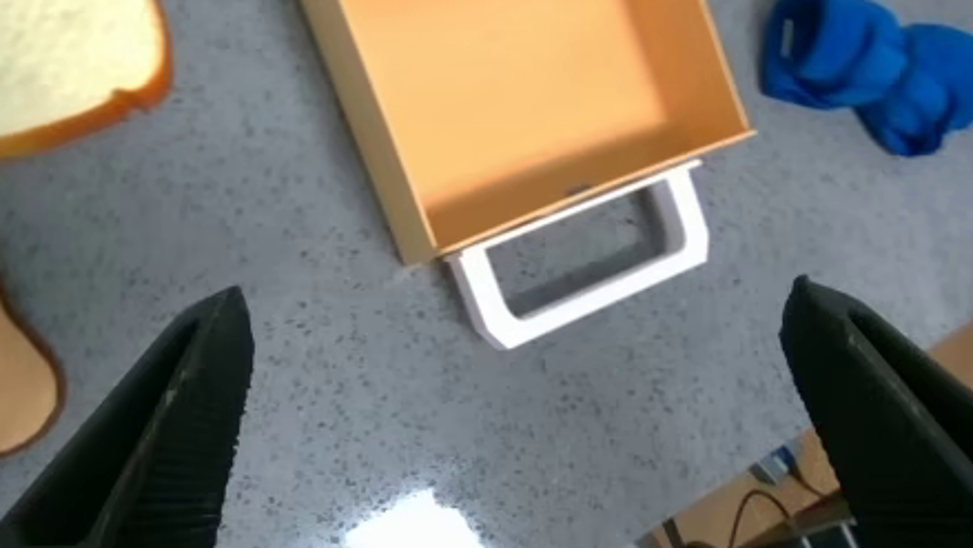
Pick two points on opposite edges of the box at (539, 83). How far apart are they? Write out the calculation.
Physical size ≈ 20.1 cm
Edge pixels: (363, 157), (707, 14)
Size in pixels = √((707 − 363)² + (157 − 14)²) = 373 px
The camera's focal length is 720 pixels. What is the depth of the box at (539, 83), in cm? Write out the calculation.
Distance = focal length × physical size / size in pixels = 720 × 20.1 / 373 = 38.8 cm
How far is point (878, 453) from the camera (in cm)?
9.1
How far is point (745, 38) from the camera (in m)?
0.464
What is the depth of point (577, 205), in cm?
35.9
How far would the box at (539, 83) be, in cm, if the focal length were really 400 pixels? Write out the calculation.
Distance = focal length × physical size / size in pixels = 400 × 20.1 / 373 = 21.6 cm
